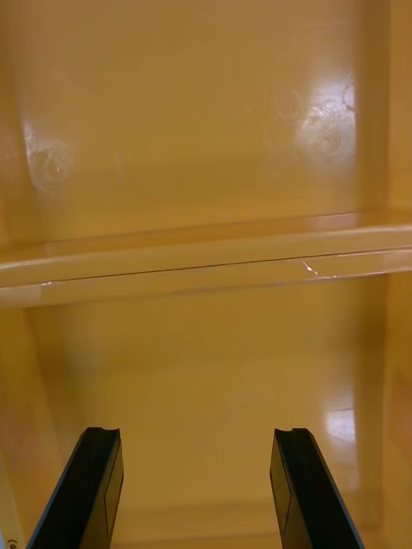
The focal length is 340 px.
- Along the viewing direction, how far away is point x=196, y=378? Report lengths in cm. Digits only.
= 29.5
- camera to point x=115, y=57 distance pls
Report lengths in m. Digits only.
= 0.241
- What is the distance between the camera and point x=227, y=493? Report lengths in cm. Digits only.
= 32.1
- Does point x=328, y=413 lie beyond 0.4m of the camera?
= nope
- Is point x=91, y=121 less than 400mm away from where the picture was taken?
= yep
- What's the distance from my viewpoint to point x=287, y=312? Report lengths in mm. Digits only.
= 283
